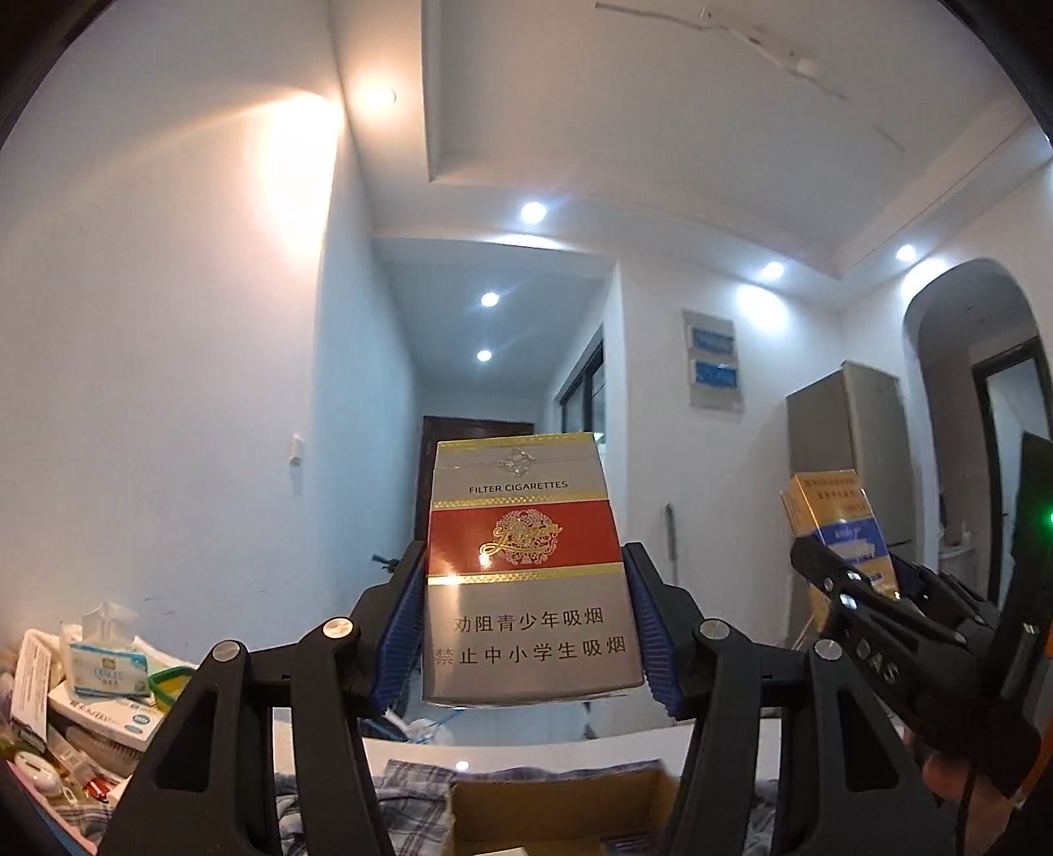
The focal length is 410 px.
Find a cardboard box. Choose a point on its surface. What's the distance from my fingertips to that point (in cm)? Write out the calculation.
Where the fingertips would meet: at (525, 550), depth ≈ 13.1 cm
Cardboard box: at (528, 610), depth ≈ 9.6 cm
Forward = object depth - fingertip depth = 9.6 - 13.1 = -3.5 cm
Right of the fingertips ≈ 0.1 cm
Down from the fingertips ≈ 0.7 cm
Total distance = √(forward² + right² + down²) = √((-3.5)² + 0.1² + 0.7²) = 3.6 cm
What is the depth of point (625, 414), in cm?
170.2
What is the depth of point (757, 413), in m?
1.78
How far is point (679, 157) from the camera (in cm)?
138.8
